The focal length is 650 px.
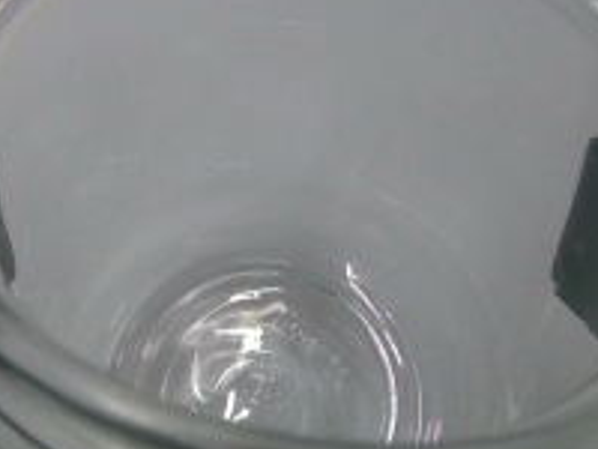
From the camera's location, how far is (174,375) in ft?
0.48

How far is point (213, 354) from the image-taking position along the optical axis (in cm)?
15.2

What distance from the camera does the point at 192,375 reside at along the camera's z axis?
5.75 inches

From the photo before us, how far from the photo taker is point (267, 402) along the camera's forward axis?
14.1 centimetres

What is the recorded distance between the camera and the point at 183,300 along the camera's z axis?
0.16m

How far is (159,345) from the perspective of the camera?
15.4 centimetres

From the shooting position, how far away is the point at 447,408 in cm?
14.9

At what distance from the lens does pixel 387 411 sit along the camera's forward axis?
0.14 metres

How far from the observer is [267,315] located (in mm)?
161
